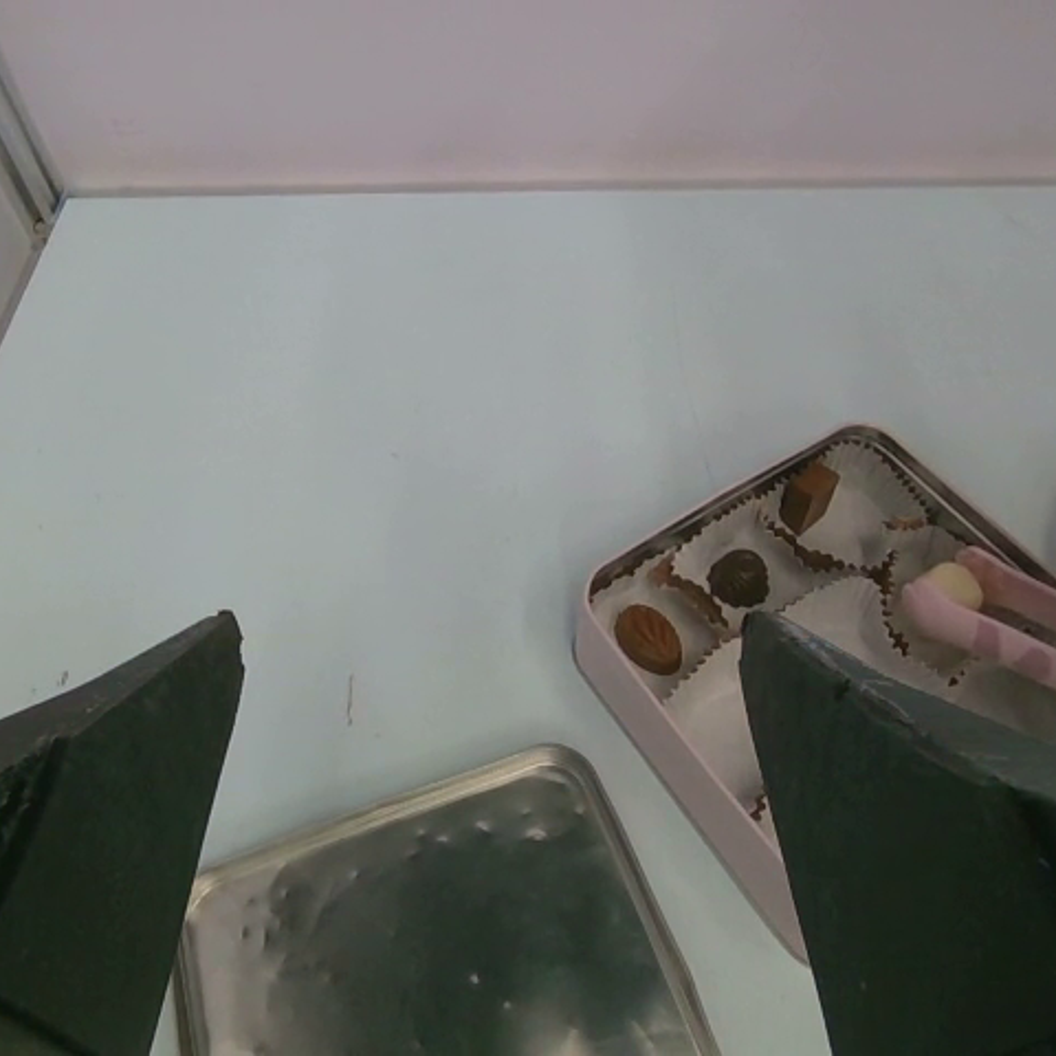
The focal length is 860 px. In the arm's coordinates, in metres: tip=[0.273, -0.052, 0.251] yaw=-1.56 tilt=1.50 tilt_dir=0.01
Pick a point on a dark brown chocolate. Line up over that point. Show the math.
Dark brown chocolate: at (738, 577)
Going straight down, the gripper lands at: (505, 924)
Error right in the picture ≈ 0.113 m
Error up in the picture ≈ 0.150 m
Picture right, in the arm's axes = (cos(yaw), sin(yaw)) = (cos(-1.56), sin(-1.56)) = (0.011, -1.000)
Picture up, in the arm's axes = (-sin(yaw), cos(yaw)) = (1.000, 0.011)
Move = error right × picture right + error up × picture up = 0.113 × (0.011, -1.000) + 0.150 × (1.000, 0.011) = (0.151, -0.111) m
New position = tip + move = (0.273, -0.052) + (0.151, -0.111) = (0.424, -0.163) m
Distance to move = √(0.151² + (-0.111)²) = 0.187 m
Lined up before the move (within 0.02 m)? 0.187 ≥ 0.02, so no
